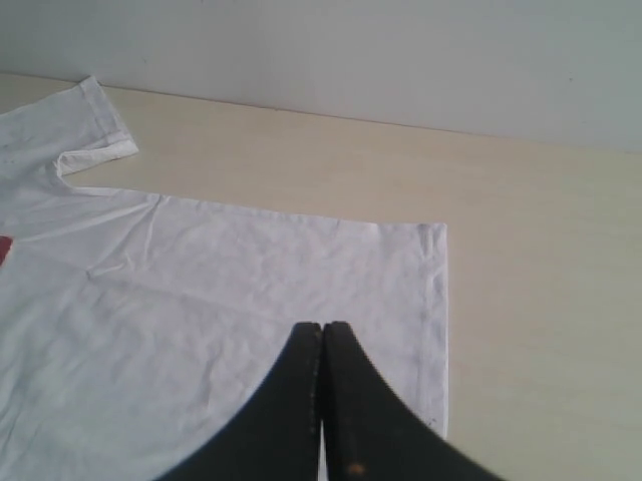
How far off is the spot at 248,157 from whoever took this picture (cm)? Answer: Estimated at 54.6 cm.
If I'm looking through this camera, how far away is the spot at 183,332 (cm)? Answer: 40.9 cm or so.
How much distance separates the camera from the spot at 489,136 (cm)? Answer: Maybe 55.1 cm.
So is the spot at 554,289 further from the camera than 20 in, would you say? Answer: No.
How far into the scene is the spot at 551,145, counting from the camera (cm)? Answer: The depth is 53.8 cm.
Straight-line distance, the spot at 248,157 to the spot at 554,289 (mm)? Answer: The distance is about 330 mm.
